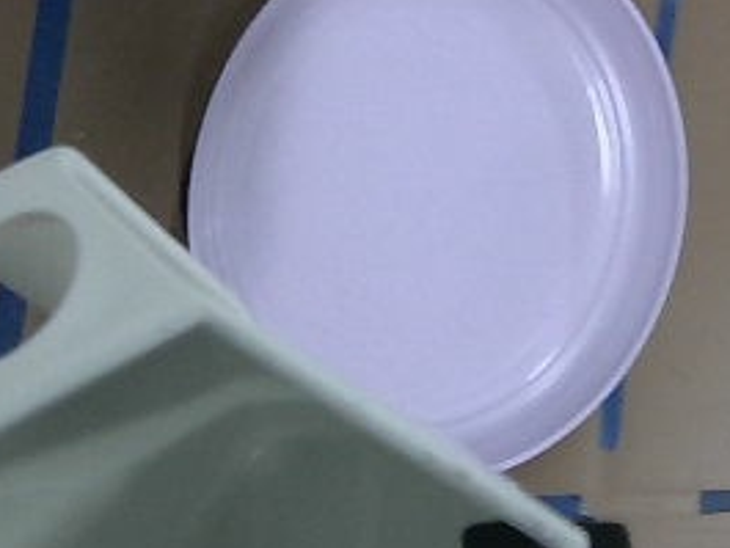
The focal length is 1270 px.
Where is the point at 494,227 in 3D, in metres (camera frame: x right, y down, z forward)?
(0.047, -0.017, 0.467)

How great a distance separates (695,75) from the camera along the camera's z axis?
1.660 ft

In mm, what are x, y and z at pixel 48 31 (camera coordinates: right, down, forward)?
(-95, -73, 386)

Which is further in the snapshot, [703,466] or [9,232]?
[703,466]

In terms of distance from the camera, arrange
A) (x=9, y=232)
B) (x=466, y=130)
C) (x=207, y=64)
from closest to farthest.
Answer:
1. (x=9, y=232)
2. (x=207, y=64)
3. (x=466, y=130)

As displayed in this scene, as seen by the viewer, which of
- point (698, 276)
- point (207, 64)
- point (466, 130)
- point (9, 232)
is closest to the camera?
point (9, 232)

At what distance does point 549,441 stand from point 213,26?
193 millimetres

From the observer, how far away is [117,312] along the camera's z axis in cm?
20.3

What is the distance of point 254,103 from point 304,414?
0.196 m

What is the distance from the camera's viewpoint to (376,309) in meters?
0.451

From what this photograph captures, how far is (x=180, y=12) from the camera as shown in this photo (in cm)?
40.3

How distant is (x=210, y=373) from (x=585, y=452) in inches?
12.78

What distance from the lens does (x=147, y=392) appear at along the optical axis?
21.4cm

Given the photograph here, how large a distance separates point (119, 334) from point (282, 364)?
0.028 metres

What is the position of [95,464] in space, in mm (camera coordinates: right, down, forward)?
(-44, 31, 218)

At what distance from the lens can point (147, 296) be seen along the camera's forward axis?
0.204 m

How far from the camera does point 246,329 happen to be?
0.207 m

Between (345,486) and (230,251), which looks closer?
(345,486)

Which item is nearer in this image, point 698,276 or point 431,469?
point 431,469

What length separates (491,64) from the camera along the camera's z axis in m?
0.454

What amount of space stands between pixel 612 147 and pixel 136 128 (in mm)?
183

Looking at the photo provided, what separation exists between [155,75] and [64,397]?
216 millimetres

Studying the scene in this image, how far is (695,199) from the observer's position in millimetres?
517
